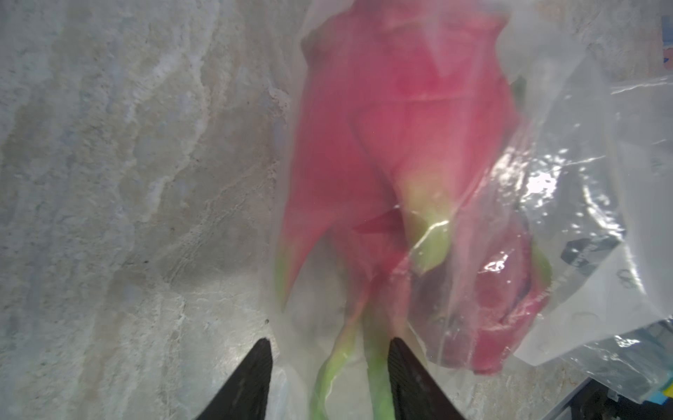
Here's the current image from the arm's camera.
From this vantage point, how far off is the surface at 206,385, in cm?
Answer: 14.5 centimeters
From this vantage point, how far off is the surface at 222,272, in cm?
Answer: 14.6 centimeters
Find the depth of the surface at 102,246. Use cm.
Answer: 12.4 centimeters
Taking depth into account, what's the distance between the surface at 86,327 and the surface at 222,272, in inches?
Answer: 2.7 inches
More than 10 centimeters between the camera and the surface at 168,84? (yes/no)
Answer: Yes
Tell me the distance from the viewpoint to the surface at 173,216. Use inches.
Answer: 5.3 inches
